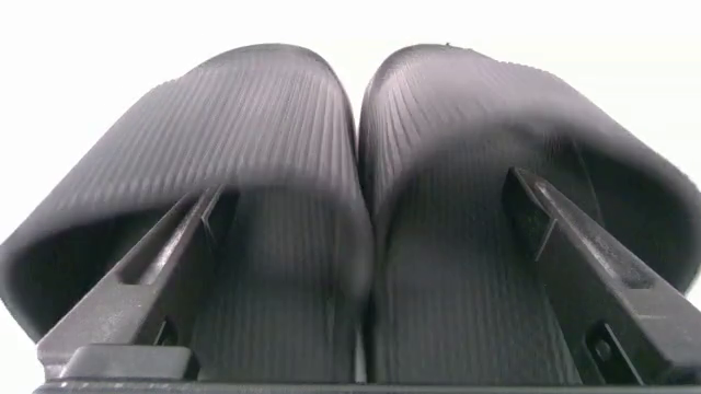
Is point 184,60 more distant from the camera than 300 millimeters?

Nope.

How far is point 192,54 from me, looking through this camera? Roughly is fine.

201 millimeters.

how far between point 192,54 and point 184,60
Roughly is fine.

6 millimeters.

